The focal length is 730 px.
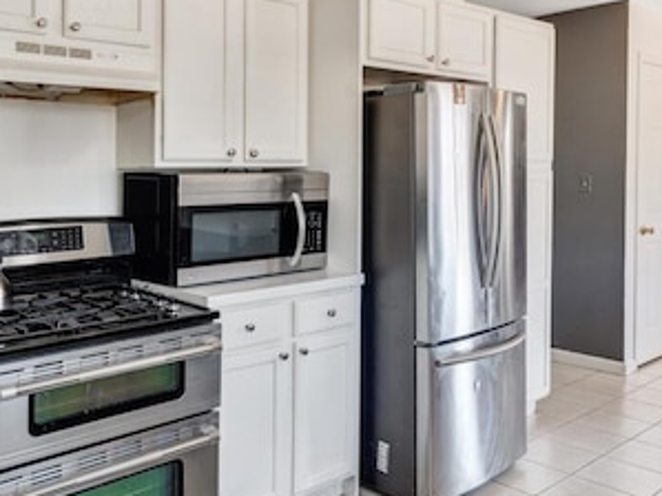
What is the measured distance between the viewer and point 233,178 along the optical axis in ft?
8.97

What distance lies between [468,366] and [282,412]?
787 mm

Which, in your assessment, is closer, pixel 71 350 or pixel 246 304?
pixel 71 350

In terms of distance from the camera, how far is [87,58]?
2.32m

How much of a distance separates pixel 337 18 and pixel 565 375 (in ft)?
9.79

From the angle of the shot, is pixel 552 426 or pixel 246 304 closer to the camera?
pixel 246 304

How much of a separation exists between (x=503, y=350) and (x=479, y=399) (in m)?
0.24

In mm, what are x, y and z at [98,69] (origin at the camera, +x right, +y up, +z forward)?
(-765, 586, 2302)

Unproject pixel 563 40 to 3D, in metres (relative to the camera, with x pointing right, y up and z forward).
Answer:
(1.53, 1.38, 4.95)

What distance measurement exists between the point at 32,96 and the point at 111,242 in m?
0.60

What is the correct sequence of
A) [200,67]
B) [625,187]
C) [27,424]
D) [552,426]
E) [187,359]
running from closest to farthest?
[27,424] → [187,359] → [200,67] → [552,426] → [625,187]

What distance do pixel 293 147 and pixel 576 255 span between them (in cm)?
267

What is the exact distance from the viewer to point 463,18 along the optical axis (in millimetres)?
3426

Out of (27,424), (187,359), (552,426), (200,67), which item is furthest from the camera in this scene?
(552,426)

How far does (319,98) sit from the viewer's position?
3.09 m

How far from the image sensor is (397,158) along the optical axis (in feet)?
9.60

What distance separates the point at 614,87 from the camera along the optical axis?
475 cm

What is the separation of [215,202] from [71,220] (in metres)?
0.53

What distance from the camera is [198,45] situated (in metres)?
2.65

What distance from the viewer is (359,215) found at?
118 inches

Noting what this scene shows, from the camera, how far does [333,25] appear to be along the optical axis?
3024 millimetres

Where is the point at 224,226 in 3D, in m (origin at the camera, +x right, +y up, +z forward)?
(-0.41, 0.08, 2.75)

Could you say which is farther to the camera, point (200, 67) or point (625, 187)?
point (625, 187)
